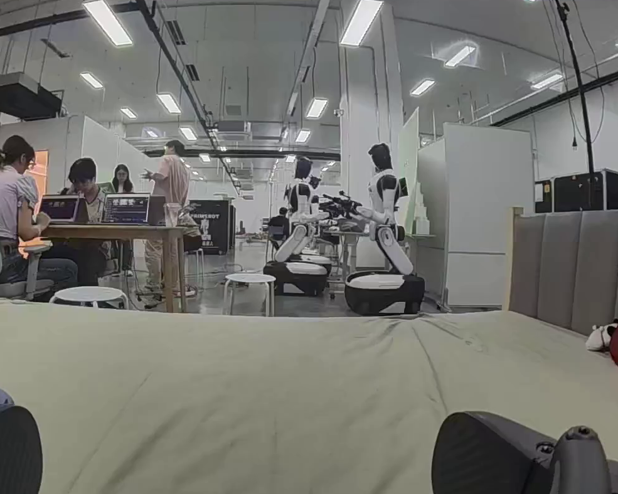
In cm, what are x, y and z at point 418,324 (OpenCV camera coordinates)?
(33.6, 23.0, 104.3)

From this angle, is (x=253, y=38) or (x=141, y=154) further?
(x=141, y=154)

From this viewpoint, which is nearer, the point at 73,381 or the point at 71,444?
the point at 71,444

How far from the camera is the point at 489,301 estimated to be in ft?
10.59

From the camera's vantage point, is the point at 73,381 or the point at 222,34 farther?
the point at 222,34

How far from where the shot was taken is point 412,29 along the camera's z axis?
6.32 m

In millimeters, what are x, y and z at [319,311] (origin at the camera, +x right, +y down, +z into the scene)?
(101, 588, 3261)

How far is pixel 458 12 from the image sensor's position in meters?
5.71

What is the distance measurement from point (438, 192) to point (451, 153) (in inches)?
17.70

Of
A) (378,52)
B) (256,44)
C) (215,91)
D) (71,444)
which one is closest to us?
(71,444)

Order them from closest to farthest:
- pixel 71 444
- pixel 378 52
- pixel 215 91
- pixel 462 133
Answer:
pixel 71 444, pixel 462 133, pixel 378 52, pixel 215 91

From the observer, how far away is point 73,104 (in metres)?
6.08

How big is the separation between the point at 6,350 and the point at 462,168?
136.66 inches

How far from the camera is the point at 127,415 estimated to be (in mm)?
419

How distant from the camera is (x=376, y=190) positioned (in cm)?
314.2

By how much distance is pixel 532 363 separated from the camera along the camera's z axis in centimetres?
68.9

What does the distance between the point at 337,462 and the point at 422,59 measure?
799.0cm

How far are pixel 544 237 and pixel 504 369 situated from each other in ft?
1.94

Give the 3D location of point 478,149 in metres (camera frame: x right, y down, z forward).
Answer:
(1.645, -0.904, 3.144)

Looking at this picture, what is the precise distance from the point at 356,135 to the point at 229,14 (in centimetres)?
335.3

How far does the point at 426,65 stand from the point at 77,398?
8.12 m

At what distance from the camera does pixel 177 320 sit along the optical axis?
3.167 ft

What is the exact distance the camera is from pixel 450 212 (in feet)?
10.46
